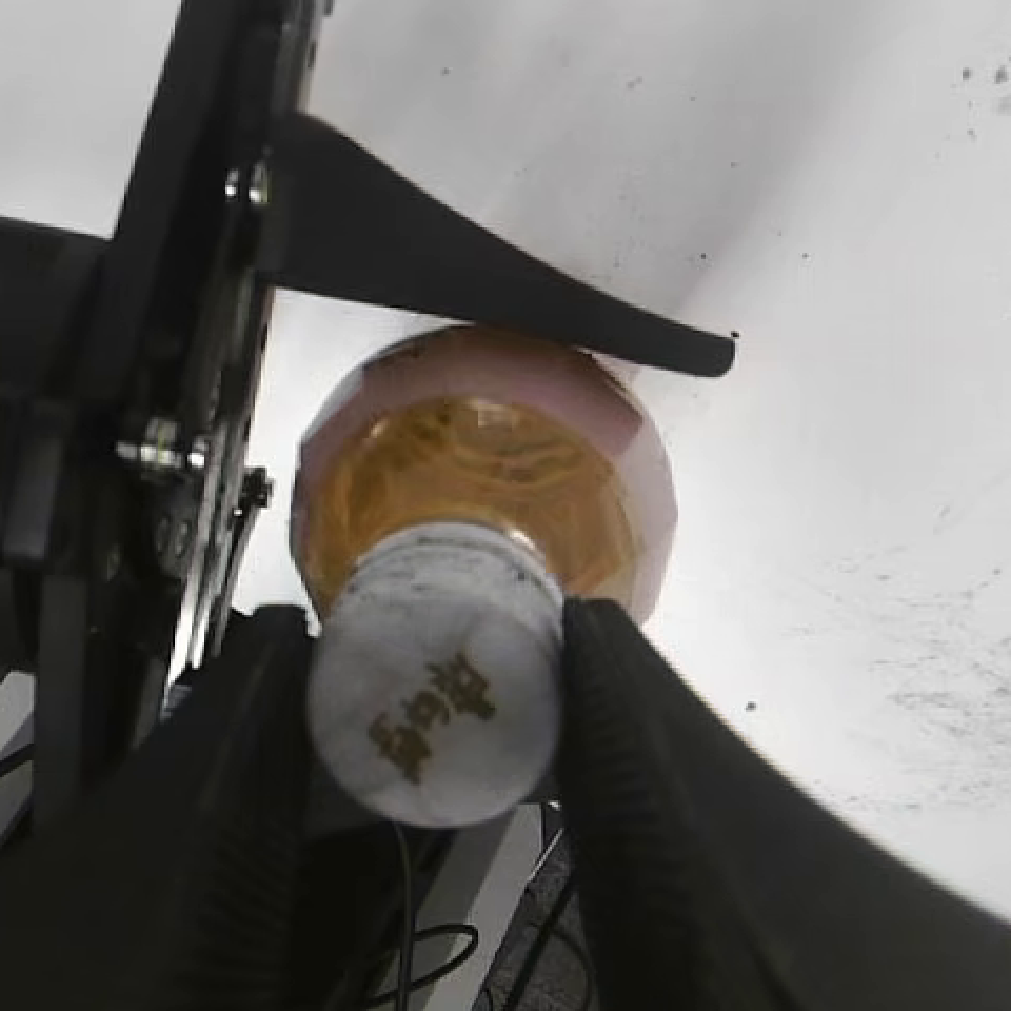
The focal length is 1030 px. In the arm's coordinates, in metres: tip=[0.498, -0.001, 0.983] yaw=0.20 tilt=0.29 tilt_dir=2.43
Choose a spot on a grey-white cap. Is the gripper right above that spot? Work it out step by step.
Grey-white cap: pixel (432, 677)
Where the gripper would land: (439, 684)
Gap right in the image ≈ 0.001 m
Gap up in the image ≈ 0.005 m
Image right, in the arm's axes = (cos(yaw), sin(yaw)) = (cos(0.20), sin(0.20)) = (0.980, 0.199)
Image up, in the arm's axes = (-sin(yaw), cos(yaw)) = (-0.199, 0.980)
Move = gap right × image right + gap up × image up = 0.001 × (0.980, 0.199) + 0.005 × (-0.199, 0.980) = (0.000, 0.005) m
Target = tip + move = (0.498, -0.001) + (0.000, 0.005) = (0.498, 0.004) m
Length of the move = √(0.000² + 0.005²) = 0.005 m
Lined up (within 0.02 m)? 0.005 < 0.02, so yes
